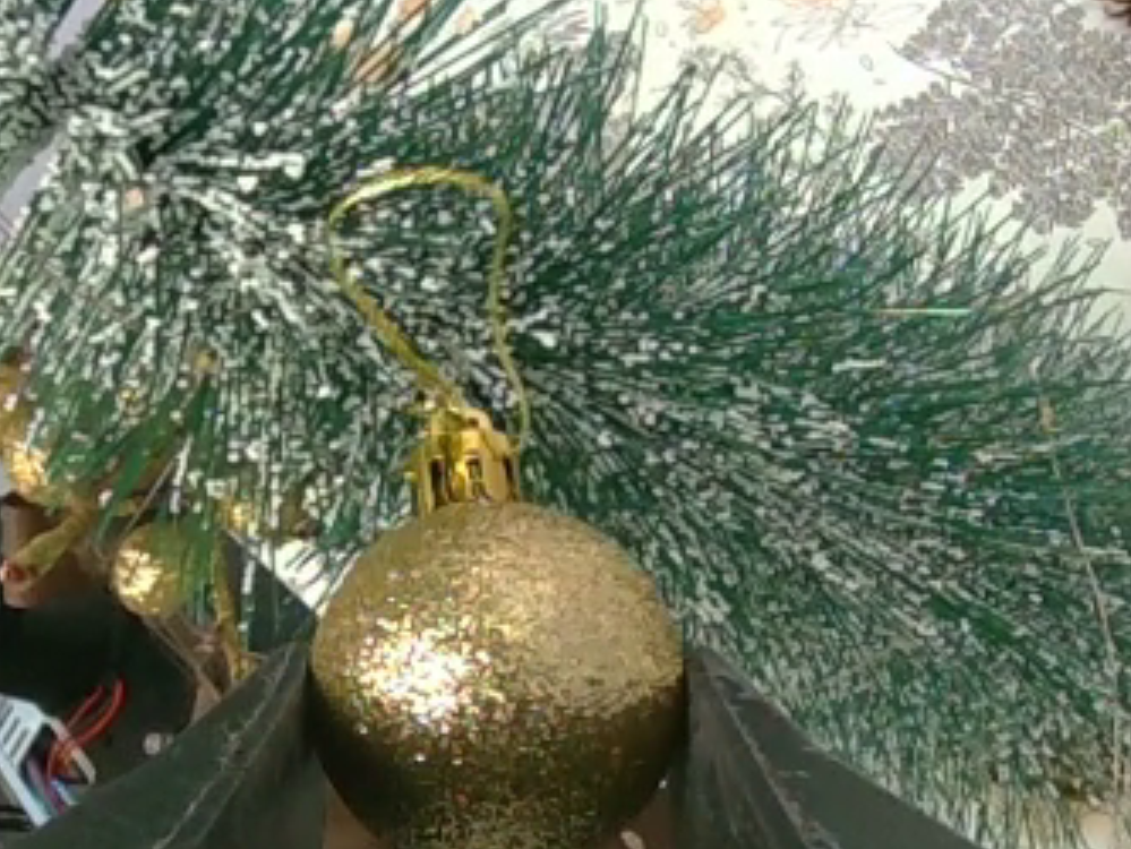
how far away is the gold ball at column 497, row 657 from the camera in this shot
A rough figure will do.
0.12 m.
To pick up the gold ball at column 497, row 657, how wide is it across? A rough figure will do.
0.04 m.
